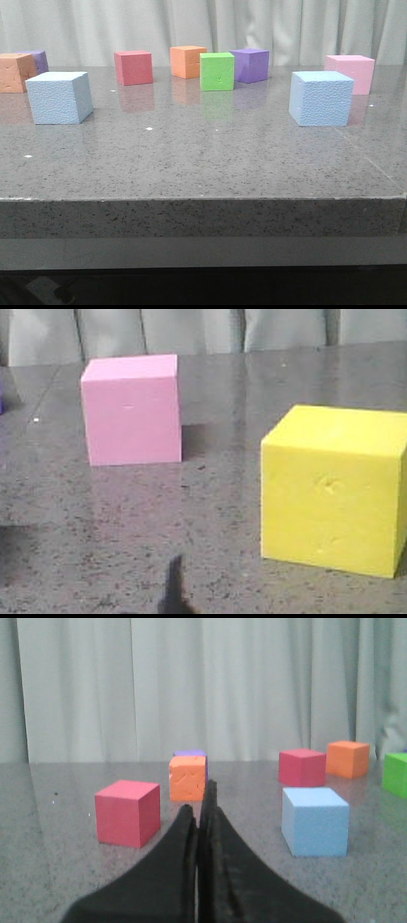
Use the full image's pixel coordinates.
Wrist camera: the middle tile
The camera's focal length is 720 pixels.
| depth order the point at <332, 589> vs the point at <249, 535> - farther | point at <249, 535> |
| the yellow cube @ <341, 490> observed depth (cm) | 33 |
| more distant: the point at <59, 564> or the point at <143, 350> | point at <143, 350> |
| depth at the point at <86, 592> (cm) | 33 |
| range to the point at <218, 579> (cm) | 34 |
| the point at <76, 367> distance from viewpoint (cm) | 75 |
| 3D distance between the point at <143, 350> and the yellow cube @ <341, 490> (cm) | 48 |
